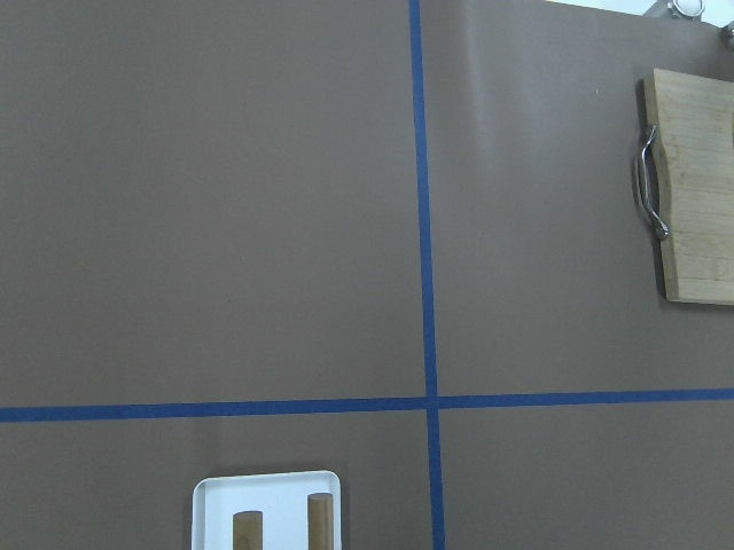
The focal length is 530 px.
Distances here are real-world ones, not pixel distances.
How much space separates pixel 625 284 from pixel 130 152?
0.450 meters

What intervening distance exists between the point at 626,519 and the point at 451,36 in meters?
0.466

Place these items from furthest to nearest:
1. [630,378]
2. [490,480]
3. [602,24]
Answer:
[602,24] > [630,378] > [490,480]

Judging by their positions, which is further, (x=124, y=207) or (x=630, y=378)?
(x=630, y=378)

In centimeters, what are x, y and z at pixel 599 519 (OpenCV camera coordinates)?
(19.5, 20.4, 44.9)

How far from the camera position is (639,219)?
0.519 metres

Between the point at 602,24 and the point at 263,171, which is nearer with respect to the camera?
the point at 263,171

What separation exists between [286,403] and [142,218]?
18.3cm

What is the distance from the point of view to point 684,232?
508mm

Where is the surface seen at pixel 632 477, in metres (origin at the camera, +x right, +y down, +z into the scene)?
(0.231, 0.174, 0.463)

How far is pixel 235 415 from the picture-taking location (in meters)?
0.402

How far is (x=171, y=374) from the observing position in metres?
0.398

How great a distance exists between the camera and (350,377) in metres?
0.427

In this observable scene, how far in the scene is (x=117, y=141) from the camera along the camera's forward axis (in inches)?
16.66

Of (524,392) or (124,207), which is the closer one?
(124,207)

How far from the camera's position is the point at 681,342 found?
0.502 metres

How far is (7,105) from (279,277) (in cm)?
24.7

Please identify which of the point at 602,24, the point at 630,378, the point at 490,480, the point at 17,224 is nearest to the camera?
the point at 17,224

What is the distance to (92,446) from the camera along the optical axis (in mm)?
377

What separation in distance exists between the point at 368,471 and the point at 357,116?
0.301 meters

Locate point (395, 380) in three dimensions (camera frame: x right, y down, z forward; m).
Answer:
(0.022, 0.084, 0.435)

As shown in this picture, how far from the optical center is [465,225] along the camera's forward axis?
0.477 meters

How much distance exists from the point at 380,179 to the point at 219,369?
208 millimetres
